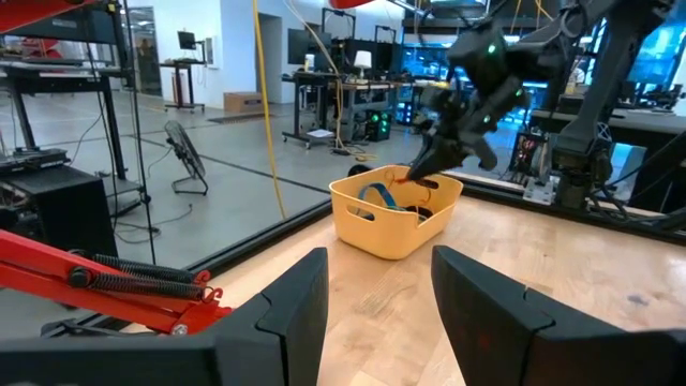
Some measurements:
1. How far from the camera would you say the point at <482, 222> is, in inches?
24.0
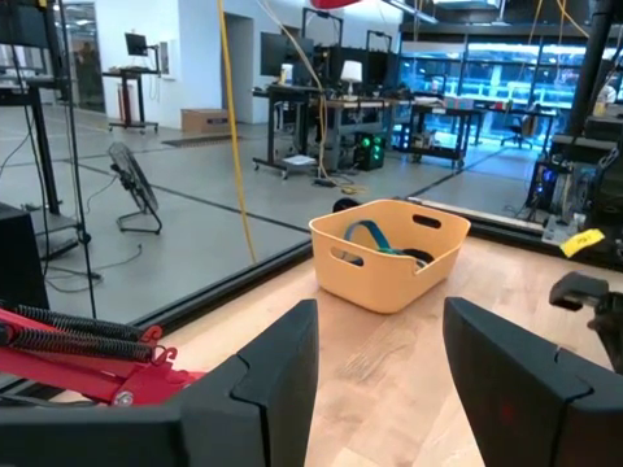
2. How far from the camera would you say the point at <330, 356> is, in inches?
15.2
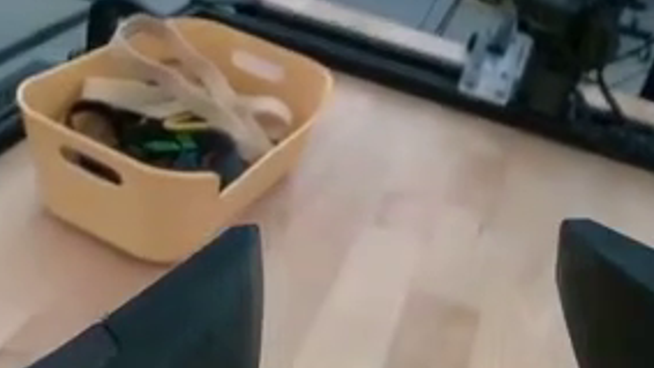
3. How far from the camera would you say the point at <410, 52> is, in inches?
30.4
